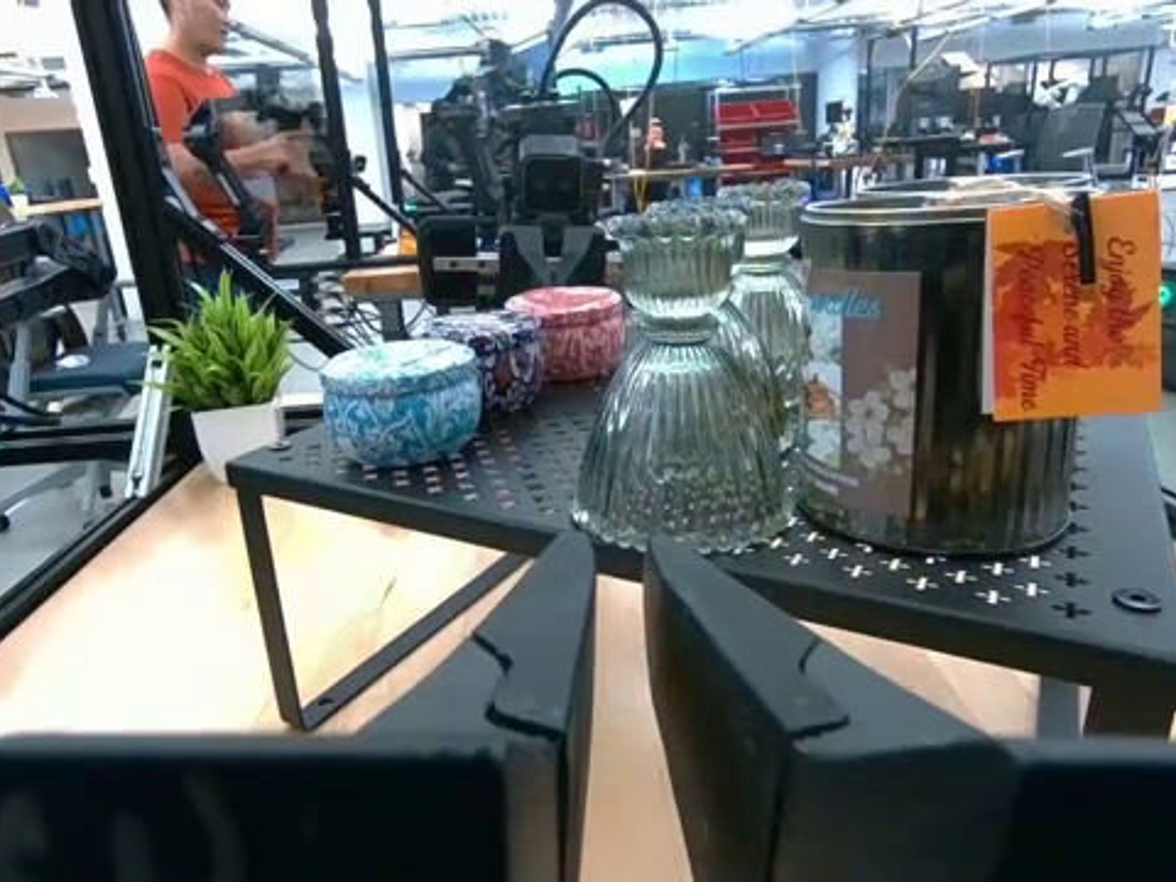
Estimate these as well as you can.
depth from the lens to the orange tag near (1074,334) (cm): 18.1
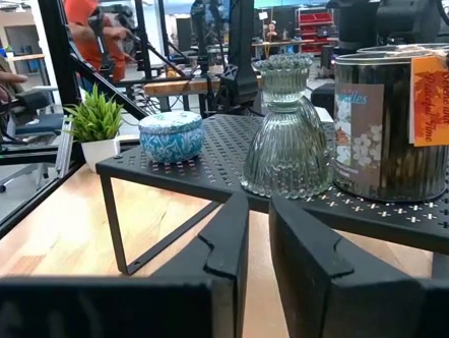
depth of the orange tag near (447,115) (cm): 18.2
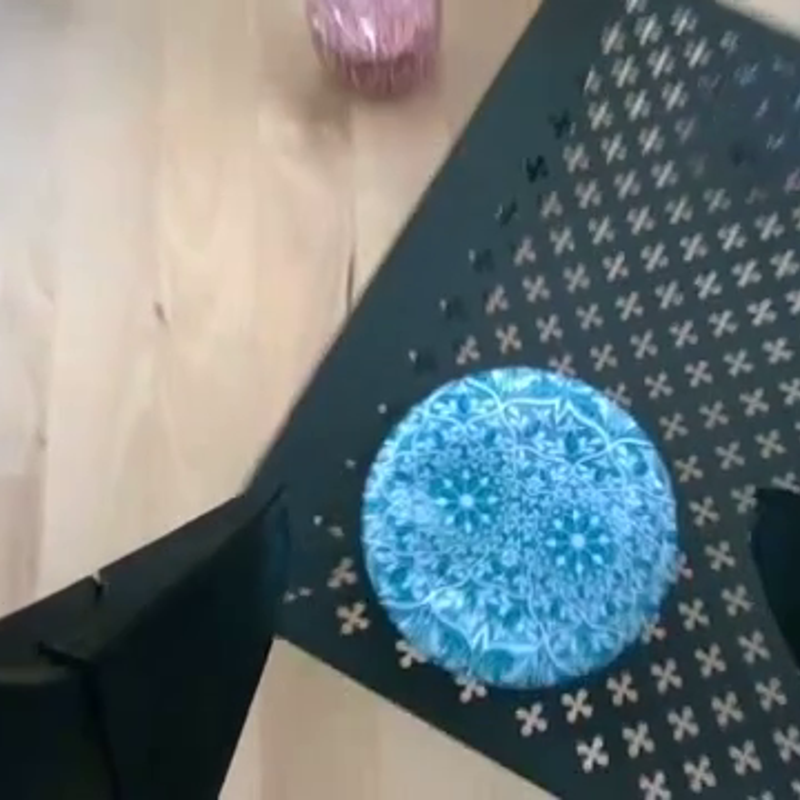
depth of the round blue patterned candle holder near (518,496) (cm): 14.1
